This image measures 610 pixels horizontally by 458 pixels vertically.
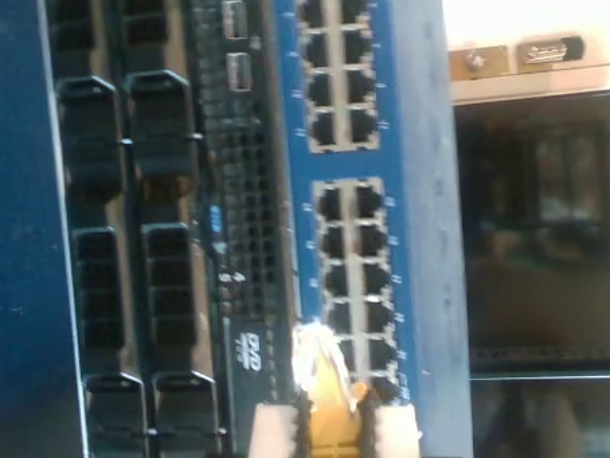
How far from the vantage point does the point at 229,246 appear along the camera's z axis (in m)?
0.299

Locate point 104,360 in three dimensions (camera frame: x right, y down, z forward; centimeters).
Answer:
(-7.5, 4.9, 31.0)

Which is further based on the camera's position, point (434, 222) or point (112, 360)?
point (434, 222)

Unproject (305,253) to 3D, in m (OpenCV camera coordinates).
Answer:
(0.000, 0.009, 0.303)

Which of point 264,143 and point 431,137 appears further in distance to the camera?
point 431,137

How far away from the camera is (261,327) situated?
11.75 inches

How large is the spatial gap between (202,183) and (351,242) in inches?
2.30

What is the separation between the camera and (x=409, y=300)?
296 mm

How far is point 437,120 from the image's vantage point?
0.410 metres

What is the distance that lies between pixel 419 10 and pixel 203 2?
0.387 ft

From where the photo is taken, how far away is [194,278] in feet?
0.988

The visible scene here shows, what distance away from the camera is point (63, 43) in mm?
310

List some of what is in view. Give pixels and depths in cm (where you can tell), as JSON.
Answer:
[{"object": "server", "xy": [160, 265], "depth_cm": 30.3}, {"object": "cable", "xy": [333, 443]}, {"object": "switch", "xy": [367, 196], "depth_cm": 29.7}]

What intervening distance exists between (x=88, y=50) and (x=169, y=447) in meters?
0.150

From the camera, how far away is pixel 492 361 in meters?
1.011

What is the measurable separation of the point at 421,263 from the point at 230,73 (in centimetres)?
10.2

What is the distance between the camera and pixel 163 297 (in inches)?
11.96
